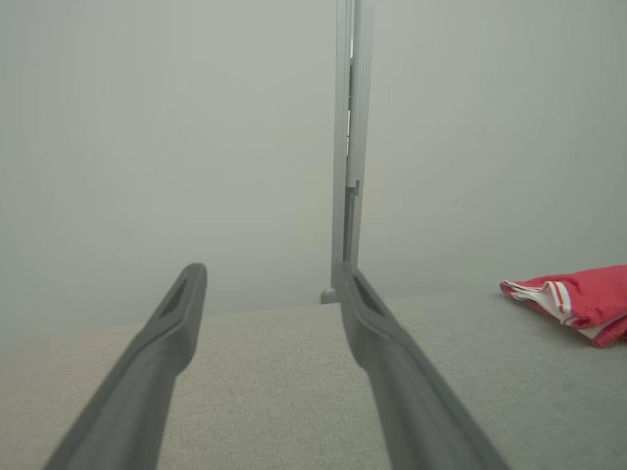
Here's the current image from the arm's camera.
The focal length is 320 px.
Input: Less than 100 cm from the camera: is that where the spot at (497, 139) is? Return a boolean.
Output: True
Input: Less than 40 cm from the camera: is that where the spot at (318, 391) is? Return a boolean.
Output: True
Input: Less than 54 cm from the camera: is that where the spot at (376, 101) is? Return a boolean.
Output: False
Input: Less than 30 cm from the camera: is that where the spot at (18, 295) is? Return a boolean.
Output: False
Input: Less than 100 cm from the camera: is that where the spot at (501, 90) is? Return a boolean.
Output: True
